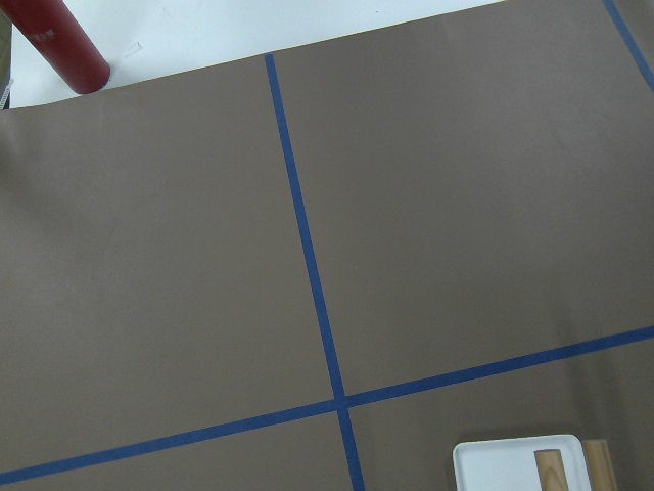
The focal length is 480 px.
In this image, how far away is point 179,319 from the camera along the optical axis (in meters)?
0.464

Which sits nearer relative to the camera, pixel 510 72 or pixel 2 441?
pixel 2 441

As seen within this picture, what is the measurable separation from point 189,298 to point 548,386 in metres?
0.343

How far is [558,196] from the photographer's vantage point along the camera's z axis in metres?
0.476

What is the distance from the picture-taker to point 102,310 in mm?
473

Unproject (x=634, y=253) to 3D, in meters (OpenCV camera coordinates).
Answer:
(0.292, 0.005, 0.451)

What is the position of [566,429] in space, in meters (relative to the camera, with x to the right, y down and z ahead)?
(0.205, 0.155, 0.406)

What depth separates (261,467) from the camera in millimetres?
415

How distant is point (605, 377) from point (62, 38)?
707 mm

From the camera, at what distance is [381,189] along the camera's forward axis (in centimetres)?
49.3

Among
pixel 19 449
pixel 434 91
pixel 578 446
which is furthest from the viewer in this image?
pixel 434 91

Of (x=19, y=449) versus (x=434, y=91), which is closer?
(x=19, y=449)

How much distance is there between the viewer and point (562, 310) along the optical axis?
1.441 feet

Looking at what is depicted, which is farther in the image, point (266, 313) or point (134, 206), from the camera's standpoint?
point (134, 206)

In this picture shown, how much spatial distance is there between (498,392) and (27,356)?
447 mm

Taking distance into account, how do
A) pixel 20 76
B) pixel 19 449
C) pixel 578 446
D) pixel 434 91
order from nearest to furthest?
pixel 578 446 → pixel 19 449 → pixel 434 91 → pixel 20 76

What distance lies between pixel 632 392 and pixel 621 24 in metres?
0.408

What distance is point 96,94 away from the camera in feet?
1.841

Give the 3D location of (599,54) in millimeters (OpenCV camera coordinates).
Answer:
(303, -216, 527)

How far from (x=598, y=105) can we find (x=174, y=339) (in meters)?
0.500

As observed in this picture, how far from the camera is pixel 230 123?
21.02 inches

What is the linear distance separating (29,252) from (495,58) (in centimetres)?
55.0

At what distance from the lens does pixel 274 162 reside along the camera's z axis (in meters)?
0.513
